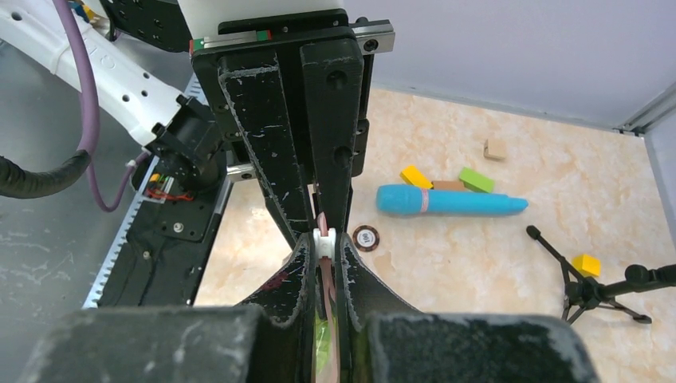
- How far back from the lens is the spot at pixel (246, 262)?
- Approx. 48.0 centimeters.
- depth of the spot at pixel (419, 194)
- Approx. 50.3 centimeters.
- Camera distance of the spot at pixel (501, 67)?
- Approx. 63.2 centimeters.
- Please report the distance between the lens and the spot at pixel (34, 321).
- Approx. 42.1 centimeters.
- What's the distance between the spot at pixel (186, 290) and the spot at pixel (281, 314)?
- Approx. 44.3 centimeters.
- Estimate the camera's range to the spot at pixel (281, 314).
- Approx. 6.9 centimeters.
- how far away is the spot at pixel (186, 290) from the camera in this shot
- Approx. 45.5 centimeters.
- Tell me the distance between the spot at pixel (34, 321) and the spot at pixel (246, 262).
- Approx. 26.2 centimeters.
